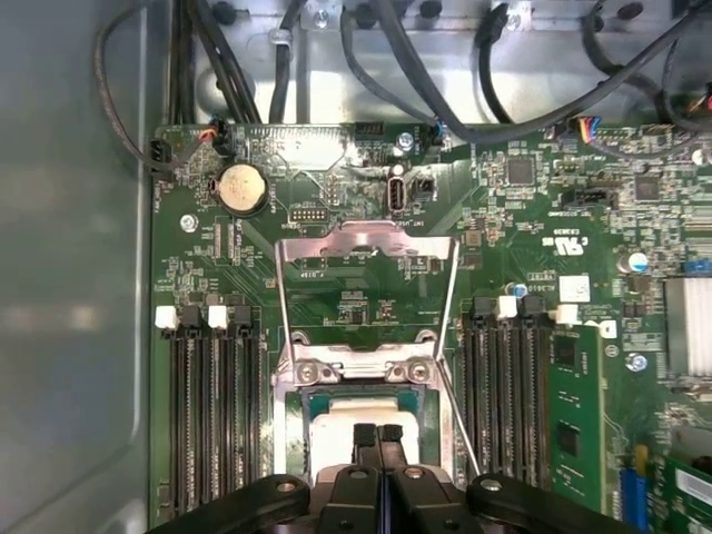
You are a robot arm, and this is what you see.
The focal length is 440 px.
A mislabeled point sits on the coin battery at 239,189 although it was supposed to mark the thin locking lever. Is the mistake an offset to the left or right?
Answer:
Left.
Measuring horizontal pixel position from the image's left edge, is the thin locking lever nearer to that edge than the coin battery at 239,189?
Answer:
No.
